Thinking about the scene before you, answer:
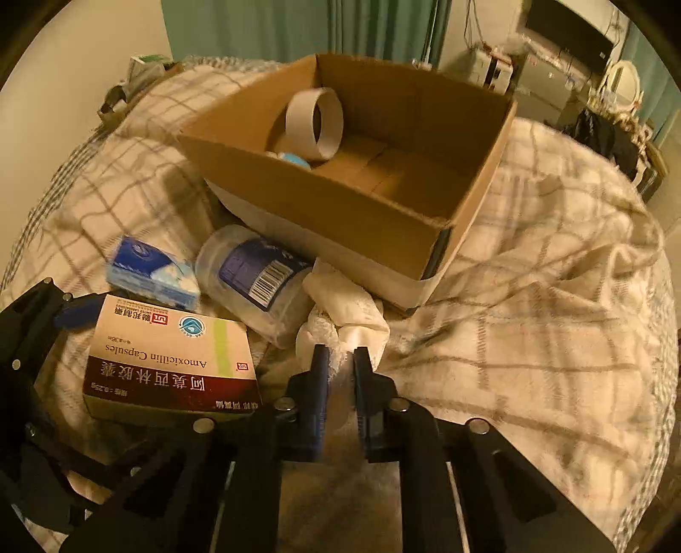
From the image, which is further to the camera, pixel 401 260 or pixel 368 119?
pixel 368 119

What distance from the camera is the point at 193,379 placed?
11.9cm

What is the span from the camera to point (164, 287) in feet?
0.490

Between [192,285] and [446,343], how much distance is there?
17.5 centimetres

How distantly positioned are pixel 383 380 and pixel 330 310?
55mm

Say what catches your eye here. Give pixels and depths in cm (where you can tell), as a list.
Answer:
- white tape roll (314, 121)
- crumpled white cloth (344, 311): 13.8 cm
- plaid blanket (532, 298): 15.2 cm

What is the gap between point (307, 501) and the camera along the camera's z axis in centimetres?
8.2

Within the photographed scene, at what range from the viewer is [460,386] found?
0.109 metres

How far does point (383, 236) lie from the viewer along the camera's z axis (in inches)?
4.39

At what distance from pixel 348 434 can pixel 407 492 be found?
0.222 ft

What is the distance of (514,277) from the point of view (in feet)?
0.548

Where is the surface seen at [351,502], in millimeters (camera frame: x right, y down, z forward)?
(5, 89, 80)

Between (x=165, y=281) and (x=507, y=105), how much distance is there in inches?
11.69

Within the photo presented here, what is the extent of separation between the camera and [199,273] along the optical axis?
0.170 metres

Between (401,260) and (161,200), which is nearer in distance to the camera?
(401,260)

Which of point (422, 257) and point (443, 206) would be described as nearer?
point (422, 257)

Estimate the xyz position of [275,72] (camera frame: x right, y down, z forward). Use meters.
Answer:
(-0.064, -0.210, 0.189)

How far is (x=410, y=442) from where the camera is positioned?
0.199 ft
